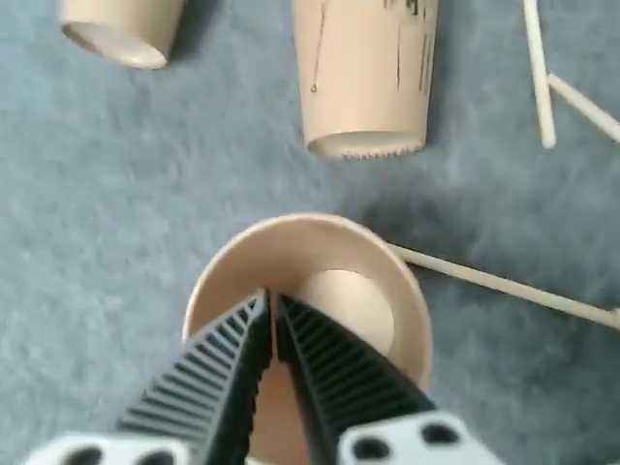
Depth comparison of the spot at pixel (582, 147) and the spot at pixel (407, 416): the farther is the spot at pixel (582, 147).
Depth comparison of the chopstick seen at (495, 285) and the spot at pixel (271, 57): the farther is the spot at pixel (271, 57).
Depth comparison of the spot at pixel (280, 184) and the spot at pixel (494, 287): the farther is the spot at pixel (280, 184).
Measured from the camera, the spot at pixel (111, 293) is 21.6 cm away.
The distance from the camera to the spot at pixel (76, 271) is 22.2 cm.
